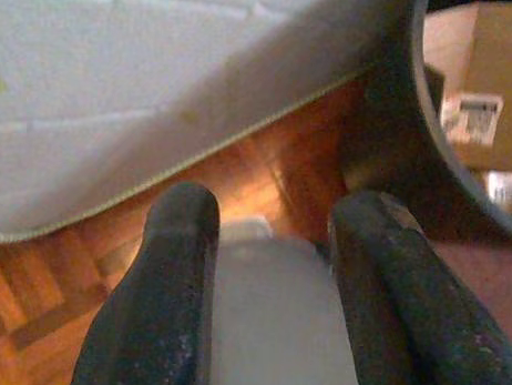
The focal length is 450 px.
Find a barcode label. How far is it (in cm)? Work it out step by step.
Position in the image: (469, 117)
Endpoints: (467, 142), (473, 94)
Size in pixels = sqrt((473 - 467)^2 + (142 - 94)^2) = 48 px
Real size ≈ 4.9 cm
Depth = focal length * real size / size in pixels = 450 * 4.9 / 48 = 45.9 cm
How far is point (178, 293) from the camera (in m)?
0.064
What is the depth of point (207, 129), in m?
0.467
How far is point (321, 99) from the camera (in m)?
0.578
